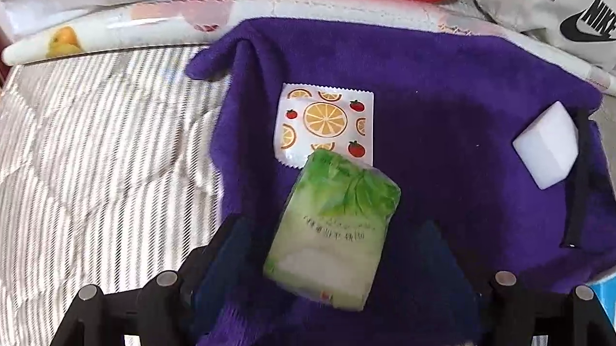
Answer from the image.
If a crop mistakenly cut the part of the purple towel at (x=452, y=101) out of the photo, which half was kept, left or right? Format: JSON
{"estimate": "left"}
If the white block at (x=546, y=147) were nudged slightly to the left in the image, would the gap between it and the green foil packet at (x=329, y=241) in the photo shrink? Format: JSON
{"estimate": "yes"}
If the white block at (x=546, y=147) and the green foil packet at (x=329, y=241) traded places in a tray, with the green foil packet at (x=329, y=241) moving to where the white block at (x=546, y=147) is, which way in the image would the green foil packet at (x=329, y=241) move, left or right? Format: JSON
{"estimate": "right"}
